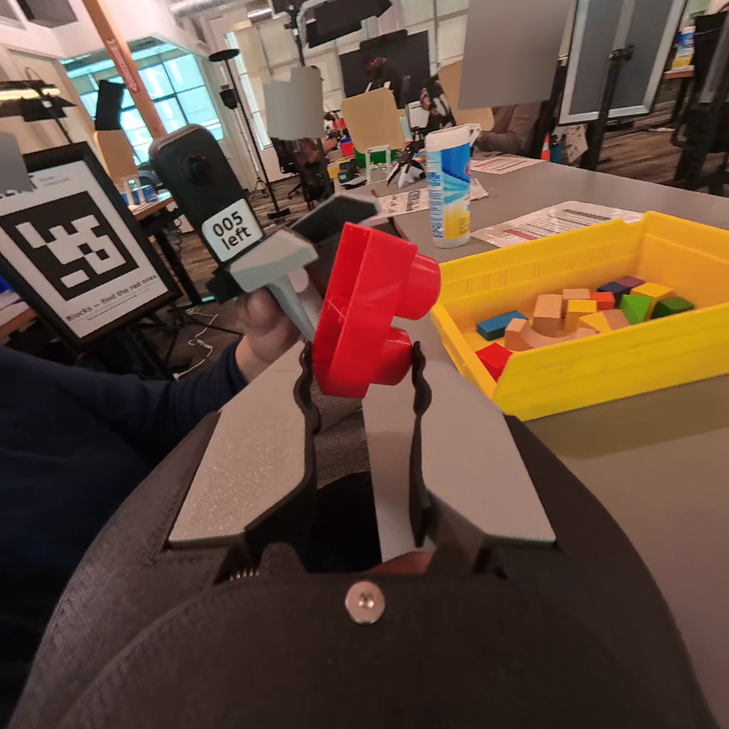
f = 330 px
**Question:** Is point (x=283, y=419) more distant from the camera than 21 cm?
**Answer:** no

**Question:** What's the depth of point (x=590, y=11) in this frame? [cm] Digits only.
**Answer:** 94.7

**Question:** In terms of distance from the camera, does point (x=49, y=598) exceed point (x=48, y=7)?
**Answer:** no

